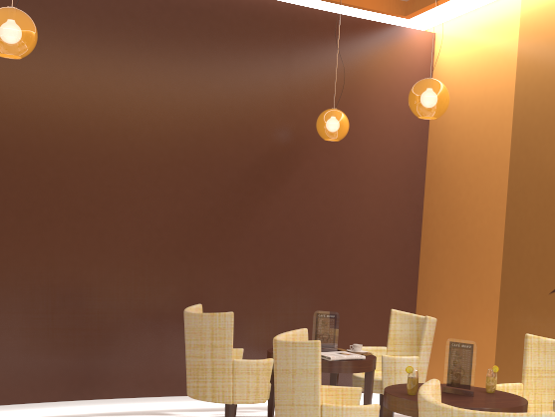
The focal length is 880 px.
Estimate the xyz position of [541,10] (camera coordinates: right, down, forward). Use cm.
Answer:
(221, -166, 735)

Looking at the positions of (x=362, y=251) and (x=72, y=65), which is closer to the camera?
(x=72, y=65)

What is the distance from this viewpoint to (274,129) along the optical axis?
844cm

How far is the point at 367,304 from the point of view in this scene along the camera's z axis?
28.8 ft

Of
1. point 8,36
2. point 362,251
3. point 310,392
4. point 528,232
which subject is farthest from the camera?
point 362,251

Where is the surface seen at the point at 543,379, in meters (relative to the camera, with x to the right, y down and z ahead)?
(1.83, 1.17, 5.89)

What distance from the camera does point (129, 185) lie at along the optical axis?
25.6 ft

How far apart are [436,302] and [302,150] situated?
6.51 ft

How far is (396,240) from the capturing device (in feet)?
29.2

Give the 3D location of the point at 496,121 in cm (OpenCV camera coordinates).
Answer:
(196, -78, 785)

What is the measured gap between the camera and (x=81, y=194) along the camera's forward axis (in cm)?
756

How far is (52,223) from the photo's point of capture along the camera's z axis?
24.3 ft

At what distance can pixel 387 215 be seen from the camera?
886 centimetres

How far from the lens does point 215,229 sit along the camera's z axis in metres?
8.17

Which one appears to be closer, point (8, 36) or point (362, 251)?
point (8, 36)

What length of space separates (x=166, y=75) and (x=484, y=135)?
2.89 meters

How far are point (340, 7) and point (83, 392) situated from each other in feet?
14.3

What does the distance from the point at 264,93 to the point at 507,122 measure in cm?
227

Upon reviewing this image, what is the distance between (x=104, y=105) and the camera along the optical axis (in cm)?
768

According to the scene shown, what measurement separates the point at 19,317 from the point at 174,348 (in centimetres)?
140

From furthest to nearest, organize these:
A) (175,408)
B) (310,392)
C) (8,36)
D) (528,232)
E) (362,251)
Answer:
(362,251)
(175,408)
(528,232)
(8,36)
(310,392)

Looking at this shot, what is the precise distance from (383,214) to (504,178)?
1564 mm

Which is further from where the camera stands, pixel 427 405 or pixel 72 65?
pixel 72 65
